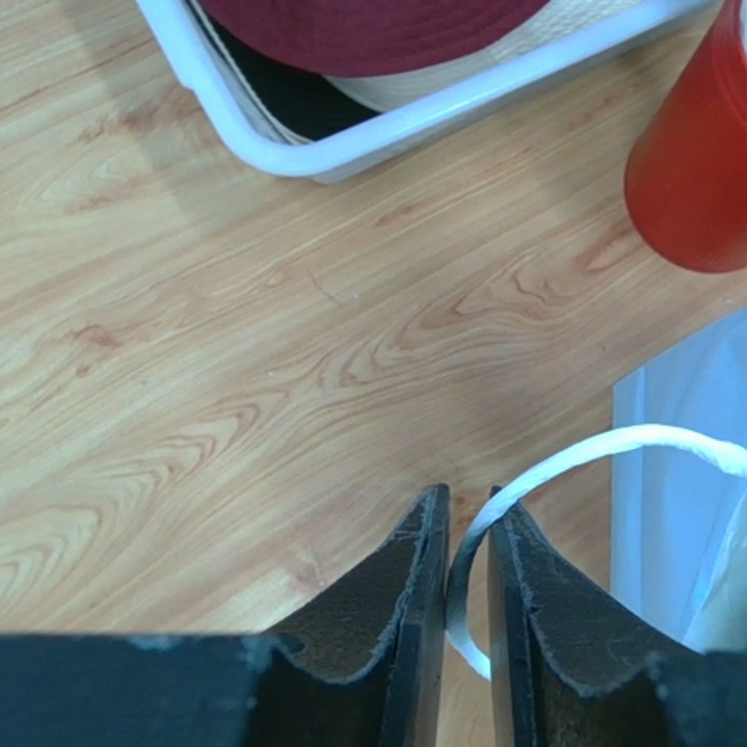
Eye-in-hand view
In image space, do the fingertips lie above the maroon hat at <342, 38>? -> No.
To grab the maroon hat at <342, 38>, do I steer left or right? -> My answer: left.
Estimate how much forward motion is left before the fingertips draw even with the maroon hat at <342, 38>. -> Estimated 25.4 cm.
